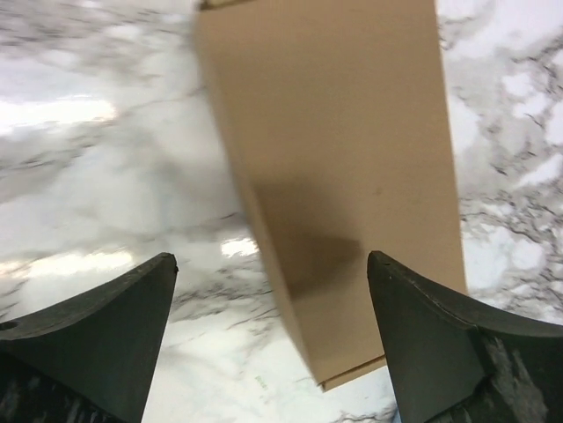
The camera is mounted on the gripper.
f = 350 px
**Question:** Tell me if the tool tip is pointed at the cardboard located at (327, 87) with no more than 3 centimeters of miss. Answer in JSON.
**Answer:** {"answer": false}

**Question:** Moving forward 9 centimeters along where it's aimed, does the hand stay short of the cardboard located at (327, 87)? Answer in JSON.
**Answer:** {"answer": false}

